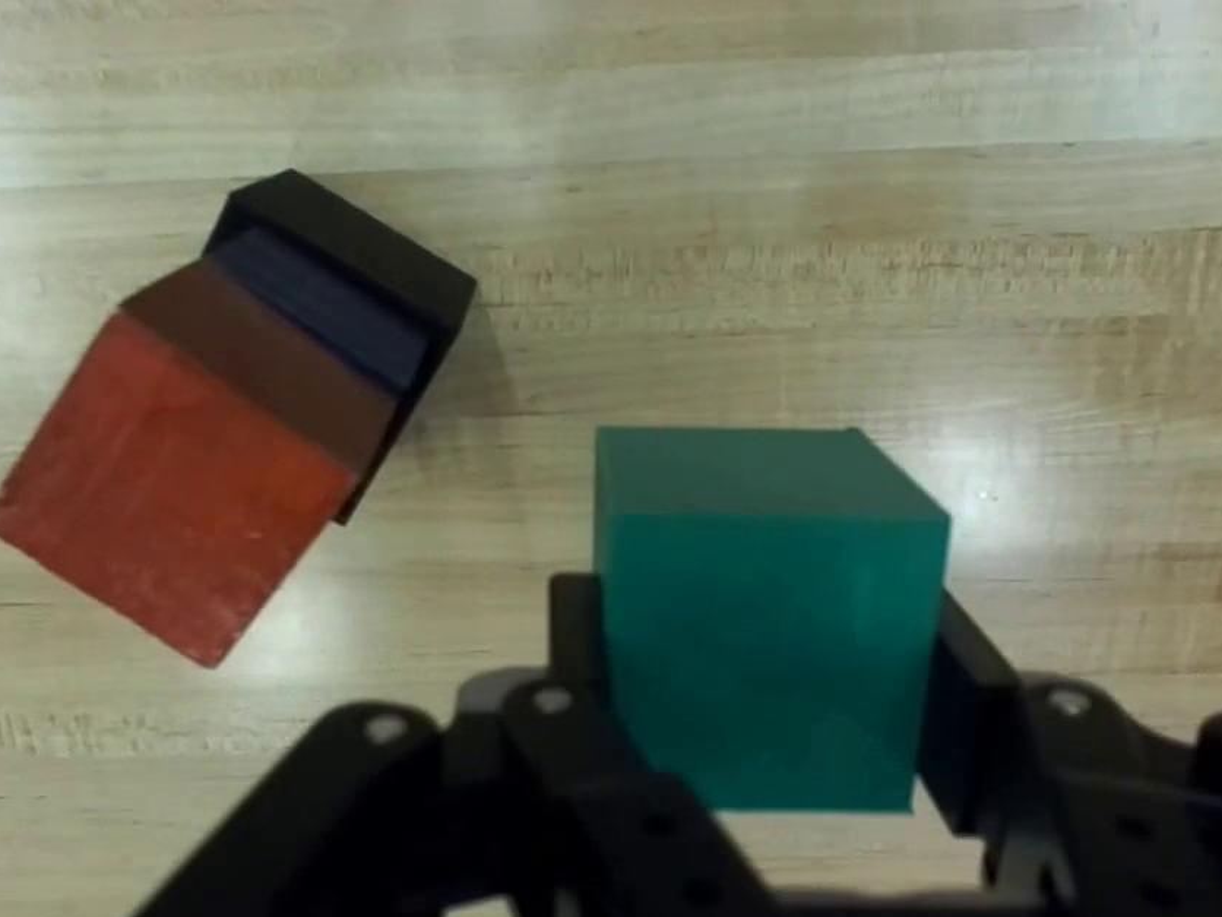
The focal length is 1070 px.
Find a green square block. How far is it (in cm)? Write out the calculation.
Pixel: (772, 658)
Opposite edges: (603, 618), (939, 622)
Span in pixels = √((939 − 603)² + (622 − 618)²) = 336 px
Actual span ≈ 4.5 cm
Distance from the camera = focal length × actual span ÷ span in pixels = 1070 × 4.5 ÷ 336 = 14.3 cm
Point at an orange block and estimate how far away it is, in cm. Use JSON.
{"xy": [176, 490], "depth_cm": 18.5}
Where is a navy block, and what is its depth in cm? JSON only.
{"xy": [328, 310], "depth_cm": 24.3}
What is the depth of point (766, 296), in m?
0.335
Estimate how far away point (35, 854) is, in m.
0.427
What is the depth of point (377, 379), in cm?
23.0
